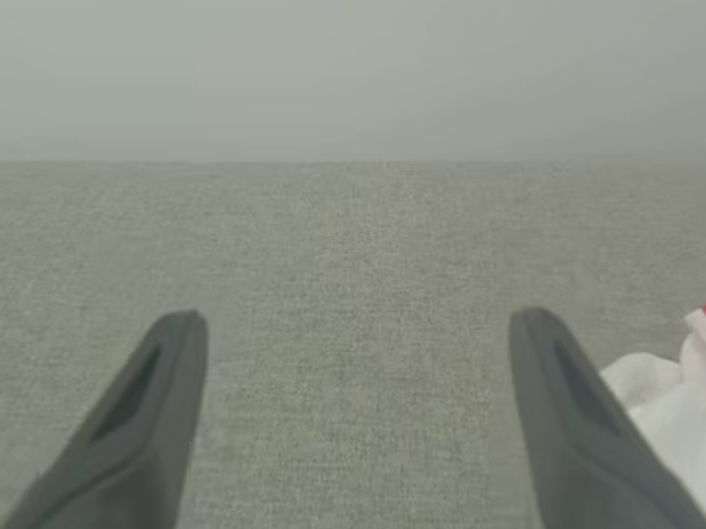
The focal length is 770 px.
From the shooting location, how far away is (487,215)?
1.103 ft

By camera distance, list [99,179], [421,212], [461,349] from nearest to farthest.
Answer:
[461,349] → [421,212] → [99,179]

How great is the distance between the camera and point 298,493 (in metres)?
0.205

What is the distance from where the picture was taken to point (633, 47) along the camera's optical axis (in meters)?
0.539

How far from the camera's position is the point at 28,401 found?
23.8 centimetres

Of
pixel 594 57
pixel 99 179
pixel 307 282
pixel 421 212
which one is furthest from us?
pixel 594 57

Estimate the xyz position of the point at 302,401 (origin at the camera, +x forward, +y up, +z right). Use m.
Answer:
(0.235, -0.042, -0.015)

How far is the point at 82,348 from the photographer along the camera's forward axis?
25.9 cm

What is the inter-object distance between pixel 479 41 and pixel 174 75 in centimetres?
22.6

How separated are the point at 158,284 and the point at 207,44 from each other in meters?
0.319

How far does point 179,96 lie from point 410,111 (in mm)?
175

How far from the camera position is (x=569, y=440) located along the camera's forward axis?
7.8 cm

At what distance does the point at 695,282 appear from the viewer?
11.03 inches

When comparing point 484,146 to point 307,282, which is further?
point 484,146

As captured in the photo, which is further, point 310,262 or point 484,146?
point 484,146

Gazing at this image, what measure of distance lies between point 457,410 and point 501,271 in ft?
0.264

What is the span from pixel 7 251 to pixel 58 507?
274 mm

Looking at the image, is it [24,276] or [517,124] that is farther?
[517,124]

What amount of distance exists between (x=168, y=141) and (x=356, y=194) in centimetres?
29.5

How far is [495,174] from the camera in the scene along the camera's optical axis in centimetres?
37.4

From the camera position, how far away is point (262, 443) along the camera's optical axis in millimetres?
221

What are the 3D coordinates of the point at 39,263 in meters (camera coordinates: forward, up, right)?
(0.309, 0.001, -0.125)

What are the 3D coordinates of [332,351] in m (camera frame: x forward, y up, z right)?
(0.254, -0.028, -0.007)
